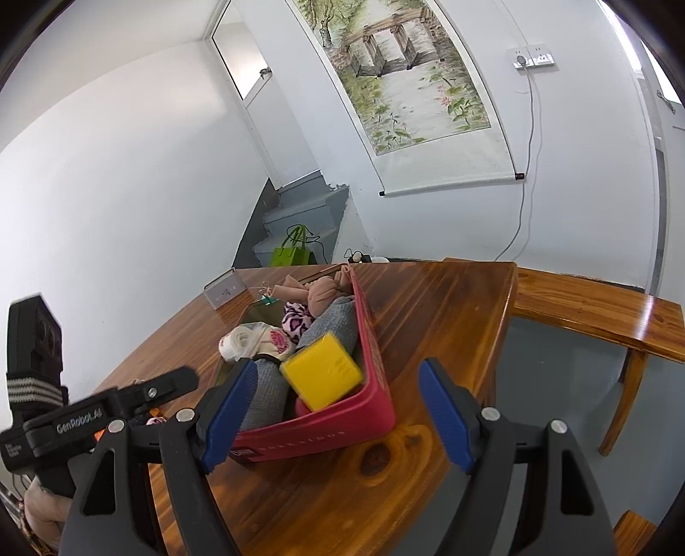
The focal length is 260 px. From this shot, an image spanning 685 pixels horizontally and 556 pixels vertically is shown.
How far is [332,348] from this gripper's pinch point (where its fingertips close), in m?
0.052

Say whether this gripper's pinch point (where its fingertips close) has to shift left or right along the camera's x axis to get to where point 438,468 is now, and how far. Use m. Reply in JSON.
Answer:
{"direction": "right", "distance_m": 0.072}

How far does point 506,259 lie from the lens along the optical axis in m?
1.058

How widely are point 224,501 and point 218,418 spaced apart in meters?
0.205

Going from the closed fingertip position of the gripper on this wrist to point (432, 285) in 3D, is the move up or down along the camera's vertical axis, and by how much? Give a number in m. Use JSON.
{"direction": "up", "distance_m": 0.046}

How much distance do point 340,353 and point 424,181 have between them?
3.970 ft

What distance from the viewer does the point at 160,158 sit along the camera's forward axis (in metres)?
1.534

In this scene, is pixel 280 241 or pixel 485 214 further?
pixel 280 241

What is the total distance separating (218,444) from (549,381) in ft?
2.217

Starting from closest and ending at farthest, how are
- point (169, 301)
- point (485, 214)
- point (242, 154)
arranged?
1. point (485, 214)
2. point (169, 301)
3. point (242, 154)

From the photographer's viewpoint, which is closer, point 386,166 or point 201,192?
point 386,166

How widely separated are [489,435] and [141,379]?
2.341ft

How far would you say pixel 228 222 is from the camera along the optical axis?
2008mm

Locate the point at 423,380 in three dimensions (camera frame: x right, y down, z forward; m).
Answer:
(0.038, 0.038, 0.105)

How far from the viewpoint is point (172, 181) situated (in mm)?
1642

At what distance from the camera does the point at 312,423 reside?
171 mm

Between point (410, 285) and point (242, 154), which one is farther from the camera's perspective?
point (242, 154)

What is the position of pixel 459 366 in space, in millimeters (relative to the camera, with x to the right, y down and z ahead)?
(113, 68, 216)

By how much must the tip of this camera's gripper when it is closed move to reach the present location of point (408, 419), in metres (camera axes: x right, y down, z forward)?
(0.059, 0.070, 0.066)

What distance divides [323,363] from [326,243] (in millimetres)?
1422

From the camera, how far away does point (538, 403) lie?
0.421 metres

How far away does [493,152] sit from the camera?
80.9 cm

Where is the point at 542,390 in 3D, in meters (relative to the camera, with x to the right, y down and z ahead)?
(0.474, 0.228, 0.437)

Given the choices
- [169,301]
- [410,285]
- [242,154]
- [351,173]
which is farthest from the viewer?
[242,154]

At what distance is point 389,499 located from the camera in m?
0.141

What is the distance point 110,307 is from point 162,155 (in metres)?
1.239

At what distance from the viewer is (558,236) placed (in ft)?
2.575
